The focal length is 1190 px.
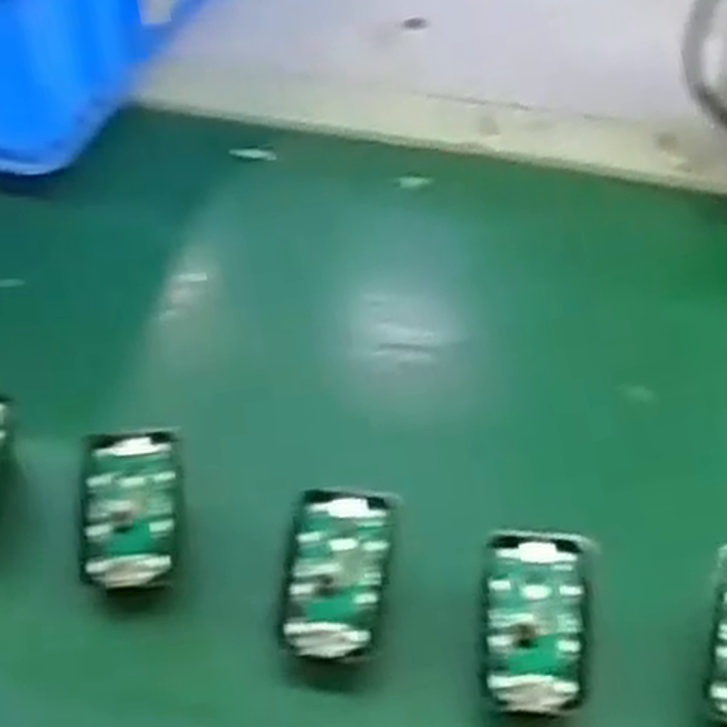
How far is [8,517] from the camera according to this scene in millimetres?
540

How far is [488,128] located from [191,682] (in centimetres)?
40.0

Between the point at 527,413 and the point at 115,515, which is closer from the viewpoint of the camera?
the point at 115,515

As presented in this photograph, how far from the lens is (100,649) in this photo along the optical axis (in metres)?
0.511

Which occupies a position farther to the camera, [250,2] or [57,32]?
[250,2]

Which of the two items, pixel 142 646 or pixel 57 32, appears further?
pixel 57 32

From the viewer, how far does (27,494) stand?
54.7 cm

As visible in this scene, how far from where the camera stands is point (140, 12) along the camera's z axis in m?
0.769

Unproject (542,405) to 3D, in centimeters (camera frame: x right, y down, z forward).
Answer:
(11.4, 2.7, 75.5)

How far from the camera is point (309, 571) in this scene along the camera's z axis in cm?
49.1

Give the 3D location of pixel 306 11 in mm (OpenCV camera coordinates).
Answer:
(-42, -260, 866)

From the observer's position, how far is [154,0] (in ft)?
2.576

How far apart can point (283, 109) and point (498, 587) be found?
1.309 ft

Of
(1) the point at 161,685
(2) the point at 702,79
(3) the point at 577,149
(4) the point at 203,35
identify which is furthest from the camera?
(4) the point at 203,35

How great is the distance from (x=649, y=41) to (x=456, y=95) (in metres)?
0.128

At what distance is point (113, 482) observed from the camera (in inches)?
20.46

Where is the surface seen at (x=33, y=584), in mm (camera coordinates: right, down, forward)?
(-143, 96, 526)

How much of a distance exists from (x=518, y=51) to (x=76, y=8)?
0.284m

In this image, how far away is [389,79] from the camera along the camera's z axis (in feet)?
2.561

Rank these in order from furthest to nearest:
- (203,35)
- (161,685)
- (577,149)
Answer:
(203,35) → (577,149) → (161,685)

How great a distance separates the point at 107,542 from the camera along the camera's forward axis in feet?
1.674

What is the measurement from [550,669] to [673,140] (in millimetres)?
379

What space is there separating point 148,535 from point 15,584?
6.6cm
